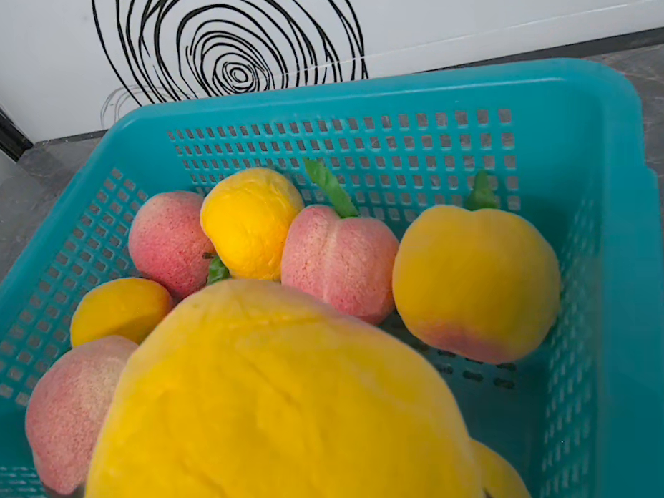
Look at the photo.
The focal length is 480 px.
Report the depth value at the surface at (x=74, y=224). 33.6 centimetres.
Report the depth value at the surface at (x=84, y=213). 34.3 centimetres.
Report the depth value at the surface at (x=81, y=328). 29.9 centimetres.
